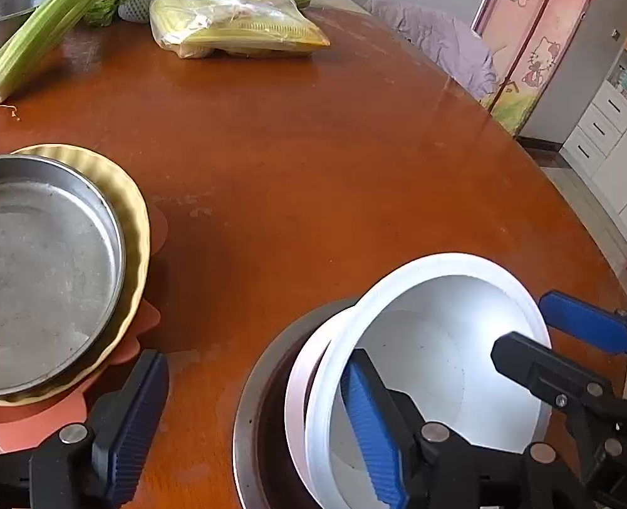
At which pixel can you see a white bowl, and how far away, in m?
[431, 366], 0.158 m

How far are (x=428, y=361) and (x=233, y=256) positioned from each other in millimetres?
137

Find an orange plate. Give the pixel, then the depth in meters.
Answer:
(36, 426), 0.118 meters

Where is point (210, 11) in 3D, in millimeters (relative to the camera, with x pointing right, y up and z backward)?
(-103, 268, -349)

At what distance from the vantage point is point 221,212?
0.259 metres

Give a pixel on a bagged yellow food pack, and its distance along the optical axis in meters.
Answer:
[237, 25], 0.384 meters

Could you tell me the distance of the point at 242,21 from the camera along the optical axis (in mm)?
389

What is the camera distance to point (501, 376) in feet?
0.493

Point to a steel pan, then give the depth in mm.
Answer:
[5, 275], 151 mm

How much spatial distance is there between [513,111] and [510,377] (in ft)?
7.978

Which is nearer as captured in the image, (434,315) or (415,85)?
(434,315)

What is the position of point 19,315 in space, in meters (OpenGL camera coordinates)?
(-0.142, -0.030, -0.146)

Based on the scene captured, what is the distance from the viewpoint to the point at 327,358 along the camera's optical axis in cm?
11.2

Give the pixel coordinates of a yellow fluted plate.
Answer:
(130, 222)

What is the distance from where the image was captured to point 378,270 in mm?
266

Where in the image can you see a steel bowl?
[262, 460]

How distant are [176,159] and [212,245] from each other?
0.090m

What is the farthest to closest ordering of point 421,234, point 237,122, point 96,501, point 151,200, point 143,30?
point 143,30 → point 237,122 → point 421,234 → point 151,200 → point 96,501

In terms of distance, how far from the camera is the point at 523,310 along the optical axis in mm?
134

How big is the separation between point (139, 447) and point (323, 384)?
0.055m

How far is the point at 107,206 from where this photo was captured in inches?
7.01

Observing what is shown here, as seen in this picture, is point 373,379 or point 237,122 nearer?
point 373,379

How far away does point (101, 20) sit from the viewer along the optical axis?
41.3 cm
